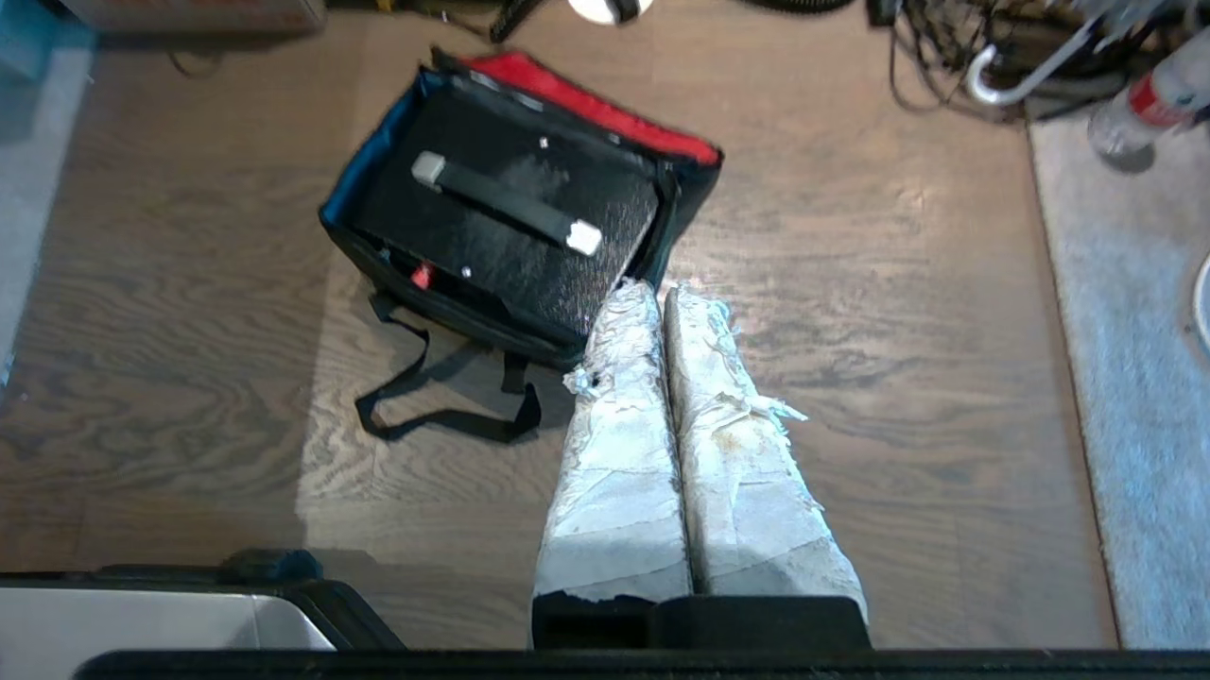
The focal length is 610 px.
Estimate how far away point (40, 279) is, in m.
0.679
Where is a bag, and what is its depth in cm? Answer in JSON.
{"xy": [518, 195], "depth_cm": 53.5}
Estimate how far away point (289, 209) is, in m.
0.695
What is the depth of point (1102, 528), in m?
0.604
